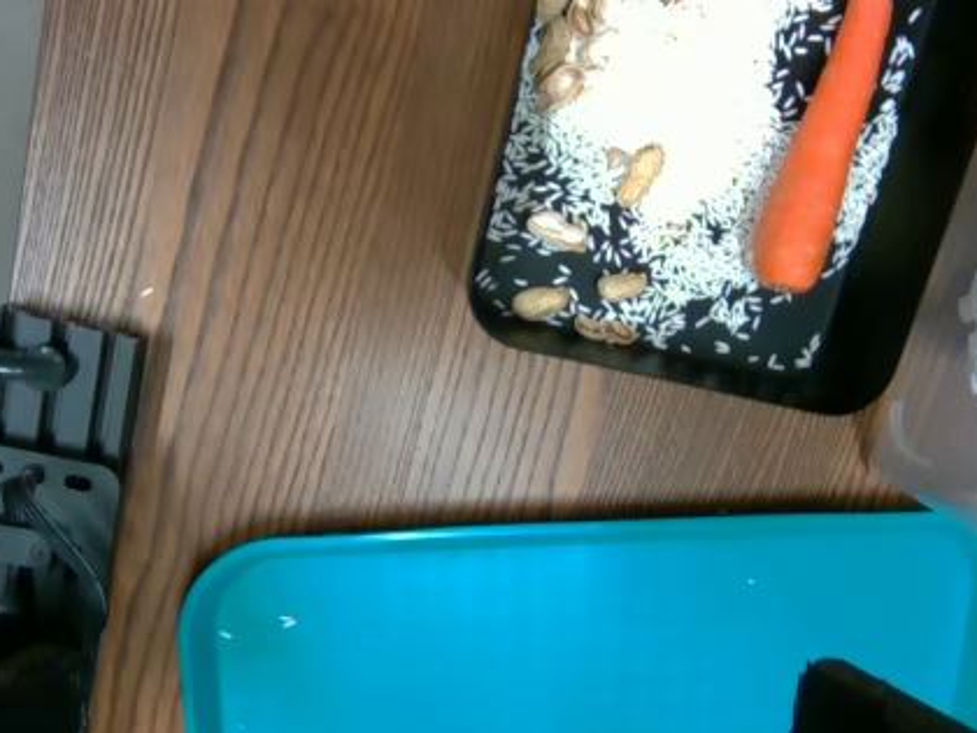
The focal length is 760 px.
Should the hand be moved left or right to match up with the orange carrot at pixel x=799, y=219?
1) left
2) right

2

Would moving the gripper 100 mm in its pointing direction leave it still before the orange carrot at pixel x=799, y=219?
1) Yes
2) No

1

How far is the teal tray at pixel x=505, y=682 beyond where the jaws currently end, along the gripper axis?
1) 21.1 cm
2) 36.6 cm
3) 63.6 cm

1

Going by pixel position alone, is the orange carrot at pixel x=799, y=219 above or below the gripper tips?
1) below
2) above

2

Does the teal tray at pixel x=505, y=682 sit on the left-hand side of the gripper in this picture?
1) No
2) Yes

1

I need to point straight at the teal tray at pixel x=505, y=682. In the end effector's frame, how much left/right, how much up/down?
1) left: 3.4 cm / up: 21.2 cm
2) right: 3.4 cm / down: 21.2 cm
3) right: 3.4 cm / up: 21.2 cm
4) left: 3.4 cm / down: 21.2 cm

2

